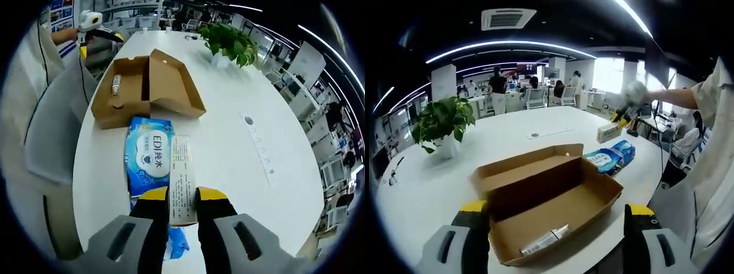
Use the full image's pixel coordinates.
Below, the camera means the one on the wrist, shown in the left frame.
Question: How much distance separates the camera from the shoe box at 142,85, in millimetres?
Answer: about 413 mm

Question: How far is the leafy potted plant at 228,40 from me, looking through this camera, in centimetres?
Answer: about 44.6 cm

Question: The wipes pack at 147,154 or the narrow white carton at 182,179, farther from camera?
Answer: the wipes pack

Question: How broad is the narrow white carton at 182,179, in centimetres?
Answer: about 2.7 cm

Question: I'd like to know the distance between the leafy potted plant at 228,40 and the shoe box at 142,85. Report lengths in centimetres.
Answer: about 49.3 cm

